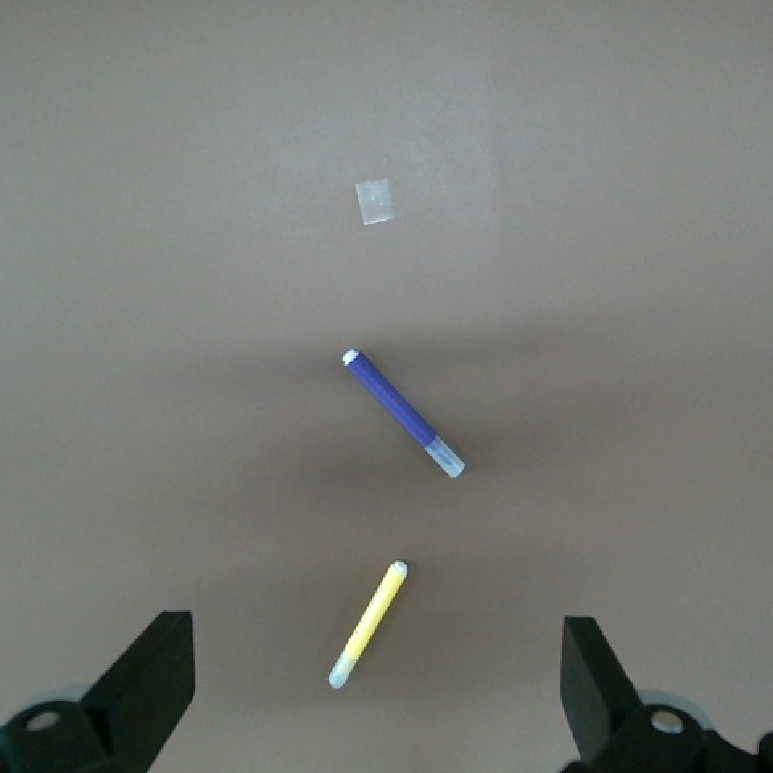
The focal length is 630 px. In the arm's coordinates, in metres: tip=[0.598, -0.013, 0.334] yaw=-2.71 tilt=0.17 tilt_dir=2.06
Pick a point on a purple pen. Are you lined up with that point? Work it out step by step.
Purple pen: pixel (358, 363)
Going straight down, the gripper lands at: (400, 360)
Offset right in the picture ≈ -0.033 m
Offset up in the picture ≈ 0.001 m
Picture right, in the arm's axes = (cos(yaw), sin(yaw)) = (cos(-2.71), sin(-2.71)) = (-0.908, -0.418)
Picture up, in the arm's axes = (-sin(yaw), cos(yaw)) = (0.418, -0.908)
Move = offset right × picture right + offset up × picture up = -0.033 × (-0.908, -0.418) + 0.001 × (0.418, -0.908) = (0.030, 0.013) m
New position = tip + move = (0.598, -0.013) + (0.030, 0.013) = (0.628, 0.000) m
Length of the move = √(0.030² + 0.013²) = 0.033 m
Lined up (within 0.02 m)? 0.033 ≥ 0.02, so no
